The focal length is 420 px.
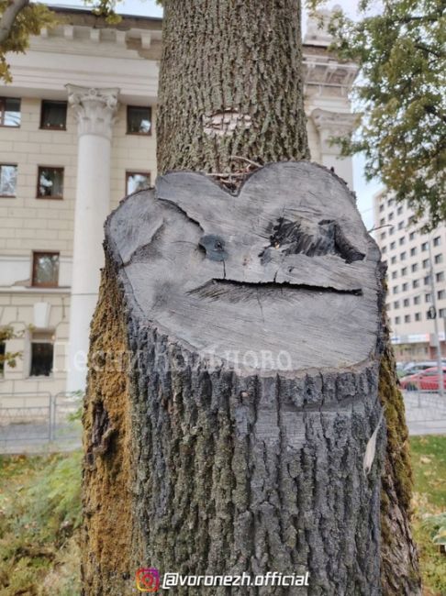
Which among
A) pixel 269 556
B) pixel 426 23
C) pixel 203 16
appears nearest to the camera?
pixel 269 556

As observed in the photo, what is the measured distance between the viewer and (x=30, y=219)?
1161cm

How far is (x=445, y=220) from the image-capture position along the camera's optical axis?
29.4 ft

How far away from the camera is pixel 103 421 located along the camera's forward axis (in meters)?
1.54

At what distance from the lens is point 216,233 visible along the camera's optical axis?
1230mm

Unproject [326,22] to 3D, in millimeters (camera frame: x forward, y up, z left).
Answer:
(11820, 7840, -2935)

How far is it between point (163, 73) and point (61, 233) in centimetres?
1039

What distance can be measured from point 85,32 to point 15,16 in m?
8.31

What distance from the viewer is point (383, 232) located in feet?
194

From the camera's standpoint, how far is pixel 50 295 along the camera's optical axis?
37.2ft

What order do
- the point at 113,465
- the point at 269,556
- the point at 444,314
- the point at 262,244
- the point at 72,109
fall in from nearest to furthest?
the point at 269,556 < the point at 262,244 < the point at 113,465 < the point at 72,109 < the point at 444,314

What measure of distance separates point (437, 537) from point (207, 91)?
11.1ft

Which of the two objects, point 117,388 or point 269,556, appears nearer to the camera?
point 269,556

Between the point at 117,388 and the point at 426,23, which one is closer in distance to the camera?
the point at 117,388

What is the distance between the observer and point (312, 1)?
19.2ft

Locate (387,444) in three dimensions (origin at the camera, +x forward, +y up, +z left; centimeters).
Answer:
(158, -56, -63)

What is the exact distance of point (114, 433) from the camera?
149 cm

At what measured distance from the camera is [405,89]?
8133 mm

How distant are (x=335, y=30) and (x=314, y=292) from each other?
32.5ft

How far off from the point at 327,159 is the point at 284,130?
38.7ft

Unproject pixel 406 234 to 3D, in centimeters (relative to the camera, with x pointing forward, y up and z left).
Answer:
(5394, 827, -2375)

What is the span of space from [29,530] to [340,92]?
13.9m
